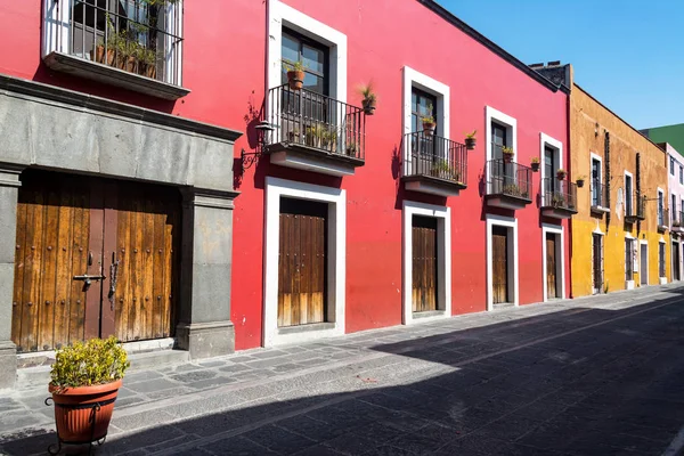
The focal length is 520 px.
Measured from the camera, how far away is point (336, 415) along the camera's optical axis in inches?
191

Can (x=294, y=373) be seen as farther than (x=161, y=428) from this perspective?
Yes

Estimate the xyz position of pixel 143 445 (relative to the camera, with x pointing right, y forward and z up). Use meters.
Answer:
(-1.54, 4.02, -1.68)

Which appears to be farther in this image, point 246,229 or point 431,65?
point 431,65

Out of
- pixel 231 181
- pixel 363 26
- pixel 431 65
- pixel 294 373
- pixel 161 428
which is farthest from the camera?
pixel 431 65

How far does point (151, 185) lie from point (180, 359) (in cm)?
234

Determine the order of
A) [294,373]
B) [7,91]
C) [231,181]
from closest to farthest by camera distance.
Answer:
[7,91]
[294,373]
[231,181]

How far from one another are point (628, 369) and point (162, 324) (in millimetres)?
6284

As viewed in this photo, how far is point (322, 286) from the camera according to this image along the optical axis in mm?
9359

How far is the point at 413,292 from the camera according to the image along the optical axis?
11.4m

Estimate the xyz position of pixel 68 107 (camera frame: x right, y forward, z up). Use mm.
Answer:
(-3062, 5828, 1349)

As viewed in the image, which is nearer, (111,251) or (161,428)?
(161,428)

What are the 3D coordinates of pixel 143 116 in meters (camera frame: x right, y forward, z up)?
(-2.48, 6.49, 1.39)

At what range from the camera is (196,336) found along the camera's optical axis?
695cm

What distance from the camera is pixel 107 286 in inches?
253

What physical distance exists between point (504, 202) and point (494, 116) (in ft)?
7.81

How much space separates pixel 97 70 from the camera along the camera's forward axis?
5934 millimetres

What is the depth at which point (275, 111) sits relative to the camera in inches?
330

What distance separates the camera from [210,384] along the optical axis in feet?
19.0

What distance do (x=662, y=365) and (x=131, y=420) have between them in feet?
22.5

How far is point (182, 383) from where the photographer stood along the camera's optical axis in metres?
5.81

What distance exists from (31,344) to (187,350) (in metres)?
1.82

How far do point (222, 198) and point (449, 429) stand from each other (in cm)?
446
